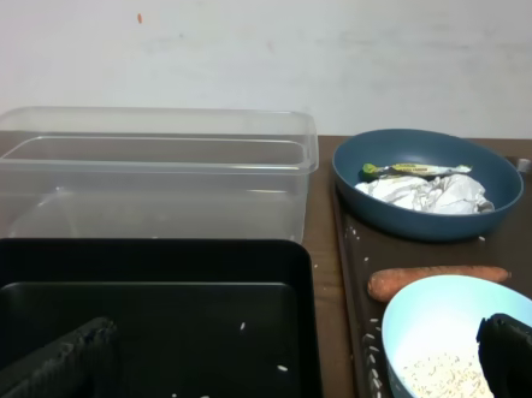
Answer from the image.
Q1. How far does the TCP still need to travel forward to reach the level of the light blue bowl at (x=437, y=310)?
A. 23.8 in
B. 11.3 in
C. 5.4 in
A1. C

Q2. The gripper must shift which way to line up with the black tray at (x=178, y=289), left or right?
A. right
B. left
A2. B

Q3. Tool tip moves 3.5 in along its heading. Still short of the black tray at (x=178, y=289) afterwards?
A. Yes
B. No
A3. A

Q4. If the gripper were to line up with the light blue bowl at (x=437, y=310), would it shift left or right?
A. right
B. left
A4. A

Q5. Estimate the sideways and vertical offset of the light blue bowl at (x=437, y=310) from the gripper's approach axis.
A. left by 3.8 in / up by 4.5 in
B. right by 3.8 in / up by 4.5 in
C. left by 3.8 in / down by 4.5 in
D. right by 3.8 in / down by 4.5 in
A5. D

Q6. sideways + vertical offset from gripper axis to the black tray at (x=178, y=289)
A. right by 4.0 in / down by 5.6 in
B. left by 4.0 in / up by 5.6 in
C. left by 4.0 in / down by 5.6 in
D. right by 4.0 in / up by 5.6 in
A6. C

